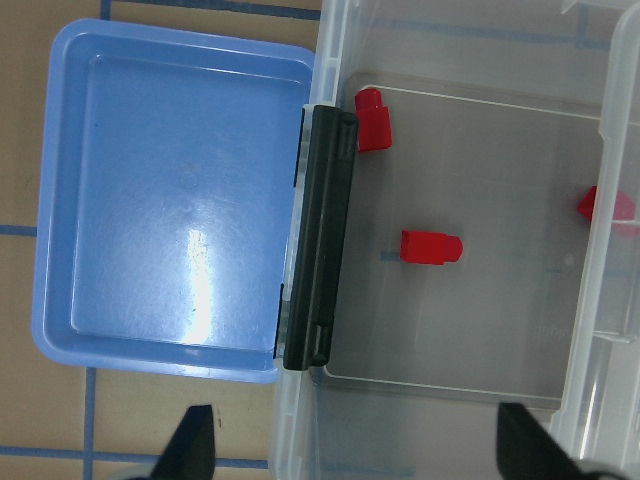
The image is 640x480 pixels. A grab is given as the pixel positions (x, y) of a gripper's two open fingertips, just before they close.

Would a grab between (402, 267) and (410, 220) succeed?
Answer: Yes

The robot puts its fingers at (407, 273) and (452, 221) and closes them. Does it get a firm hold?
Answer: Yes

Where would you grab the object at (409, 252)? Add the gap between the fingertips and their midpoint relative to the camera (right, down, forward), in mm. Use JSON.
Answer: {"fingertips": [[427, 271], [430, 220]], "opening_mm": 53, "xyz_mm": [109, 7, 481]}

